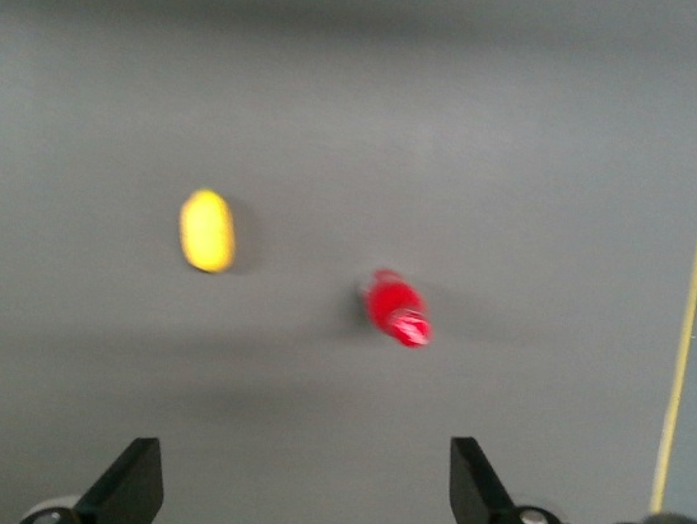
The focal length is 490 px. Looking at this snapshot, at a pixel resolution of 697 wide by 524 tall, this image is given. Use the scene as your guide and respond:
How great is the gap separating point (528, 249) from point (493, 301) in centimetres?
7.4

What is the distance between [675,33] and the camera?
57.5 cm

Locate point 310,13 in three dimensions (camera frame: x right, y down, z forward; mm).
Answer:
(-42, -267, 533)

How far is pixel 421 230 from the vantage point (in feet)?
1.886

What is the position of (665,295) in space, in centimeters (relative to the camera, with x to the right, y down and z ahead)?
(39.3, 4.1, 61.7)

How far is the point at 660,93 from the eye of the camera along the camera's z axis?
58.2cm

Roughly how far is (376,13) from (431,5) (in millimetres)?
61

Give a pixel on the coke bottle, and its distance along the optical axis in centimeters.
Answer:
(395, 309), 42.4 centimeters

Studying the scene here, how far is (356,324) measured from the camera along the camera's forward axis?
1.910 ft

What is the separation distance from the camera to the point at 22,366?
551 mm

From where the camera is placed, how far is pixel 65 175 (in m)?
0.529

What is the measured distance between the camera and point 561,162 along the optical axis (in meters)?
0.581

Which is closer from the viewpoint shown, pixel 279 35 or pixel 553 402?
pixel 279 35

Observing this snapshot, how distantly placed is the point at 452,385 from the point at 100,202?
0.465 m

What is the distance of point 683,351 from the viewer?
0.630 metres

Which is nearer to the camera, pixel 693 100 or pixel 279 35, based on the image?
pixel 279 35

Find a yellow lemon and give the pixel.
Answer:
[205, 230]

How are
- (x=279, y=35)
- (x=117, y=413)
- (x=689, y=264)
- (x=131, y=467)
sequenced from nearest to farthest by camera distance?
(x=131, y=467), (x=279, y=35), (x=117, y=413), (x=689, y=264)

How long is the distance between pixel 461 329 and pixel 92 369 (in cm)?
44.1
